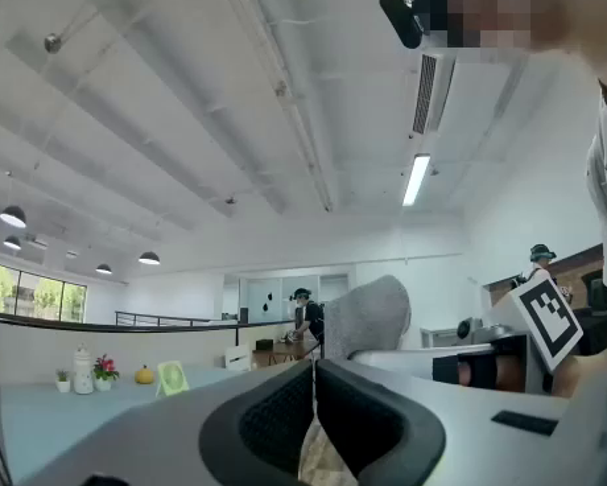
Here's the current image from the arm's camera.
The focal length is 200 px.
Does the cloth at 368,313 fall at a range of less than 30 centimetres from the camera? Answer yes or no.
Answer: Yes
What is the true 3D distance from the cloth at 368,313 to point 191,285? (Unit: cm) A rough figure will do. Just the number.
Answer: 576
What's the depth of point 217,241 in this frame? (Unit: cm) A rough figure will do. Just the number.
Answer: 512
